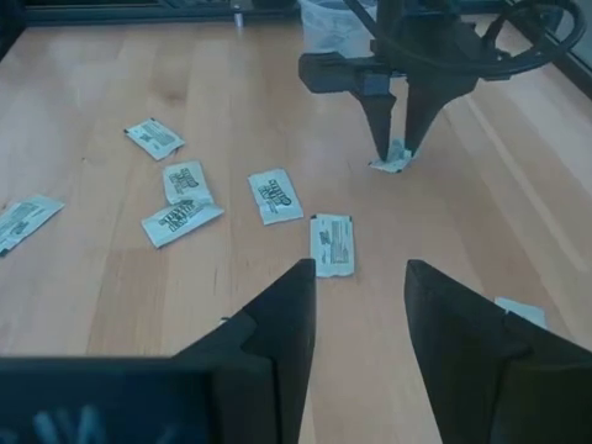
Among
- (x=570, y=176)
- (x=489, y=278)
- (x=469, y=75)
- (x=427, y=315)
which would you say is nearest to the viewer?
(x=427, y=315)

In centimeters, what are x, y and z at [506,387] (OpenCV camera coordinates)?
(3.2, 2.5, 5.9)

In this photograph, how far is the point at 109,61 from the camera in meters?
0.52

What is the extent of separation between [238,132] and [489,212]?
25.5 centimetres

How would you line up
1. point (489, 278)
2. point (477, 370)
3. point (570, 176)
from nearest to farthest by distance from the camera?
1. point (477, 370)
2. point (489, 278)
3. point (570, 176)

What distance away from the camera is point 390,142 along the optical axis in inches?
15.64

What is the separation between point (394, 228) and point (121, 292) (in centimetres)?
21.5

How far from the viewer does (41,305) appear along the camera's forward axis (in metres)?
0.29

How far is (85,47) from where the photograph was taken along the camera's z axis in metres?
0.55

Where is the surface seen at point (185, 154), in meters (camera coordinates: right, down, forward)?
(-0.106, -0.065, 0.399)

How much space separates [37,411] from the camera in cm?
3.8

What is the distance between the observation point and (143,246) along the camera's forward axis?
12.84 inches

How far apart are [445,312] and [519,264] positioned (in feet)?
0.89

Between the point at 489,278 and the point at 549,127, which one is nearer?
the point at 489,278

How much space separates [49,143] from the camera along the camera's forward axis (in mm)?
413

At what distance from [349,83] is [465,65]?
0.294ft

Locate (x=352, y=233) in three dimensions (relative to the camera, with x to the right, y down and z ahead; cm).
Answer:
(4.7, 1.0, 33.0)

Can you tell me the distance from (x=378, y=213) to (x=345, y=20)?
0.747 ft

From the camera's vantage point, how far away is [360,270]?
1.004ft

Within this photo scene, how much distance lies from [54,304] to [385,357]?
23.2cm

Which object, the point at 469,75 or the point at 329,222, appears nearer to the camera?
the point at 469,75

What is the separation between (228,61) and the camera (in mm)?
517

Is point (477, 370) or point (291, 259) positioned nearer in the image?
point (477, 370)
